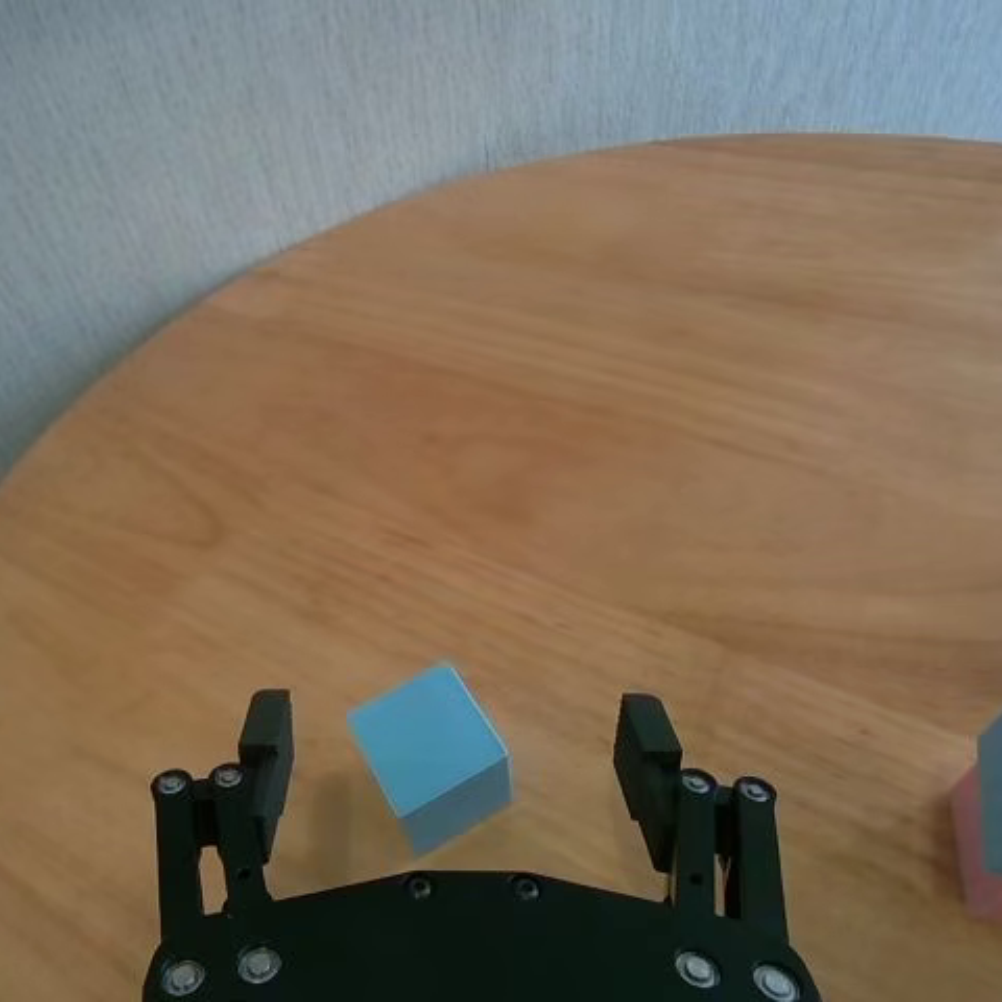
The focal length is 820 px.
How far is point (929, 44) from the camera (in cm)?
56.0
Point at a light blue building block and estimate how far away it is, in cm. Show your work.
Pixel: (439, 760)
Edges: (399, 687), (472, 823)
Span in the image = √((472 - 399)² + (823 - 687)²) = 154 px
Physical span ≈ 3.9 cm
Distance from the camera = focal length × physical span / span in the image = 820 × 3.9 / 154 = 20.8 cm
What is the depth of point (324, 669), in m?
0.250
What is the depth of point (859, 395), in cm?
28.8
